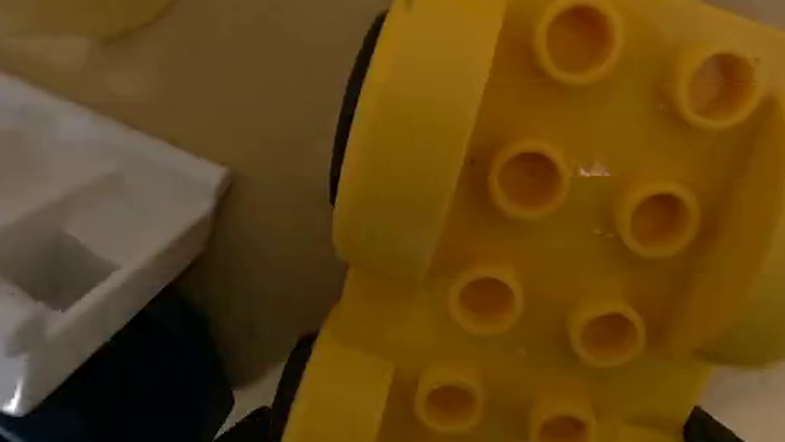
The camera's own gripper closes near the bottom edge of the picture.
Aligning the TCP with the dark blue block at (117, 419) requires a shift to the left.
To reach the white block at (101, 230), the hand has to go left.
The TCP, moving up or down in the tool frame to center on the white block at (101, 230), needs to go 0.040 meters up.
